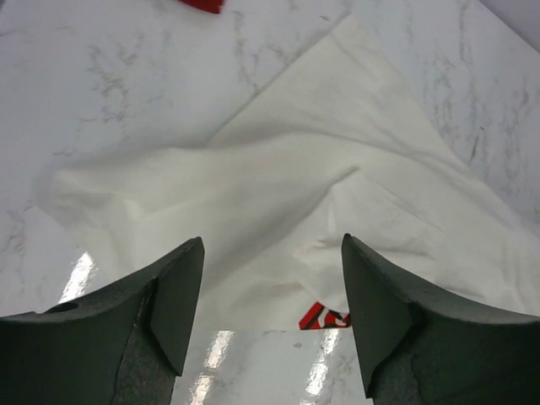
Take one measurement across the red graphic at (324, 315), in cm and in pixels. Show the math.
Real size ~ 2.8 cm
Endpoints: (324, 306), (324, 328)
Apparent size = 328 - 306 = 22 px
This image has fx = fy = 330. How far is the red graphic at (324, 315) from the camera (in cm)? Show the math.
Depth = focal length * real size / apparent size = 330 * 2.8 / 22 = 42.0 cm
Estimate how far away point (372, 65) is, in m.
0.433
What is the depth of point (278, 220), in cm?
39.4
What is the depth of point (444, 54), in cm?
47.2
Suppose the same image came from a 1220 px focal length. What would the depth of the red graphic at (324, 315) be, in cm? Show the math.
Depth = focal length * real size / apparent size = 1220 * 2.8 / 22 = 155.3 cm
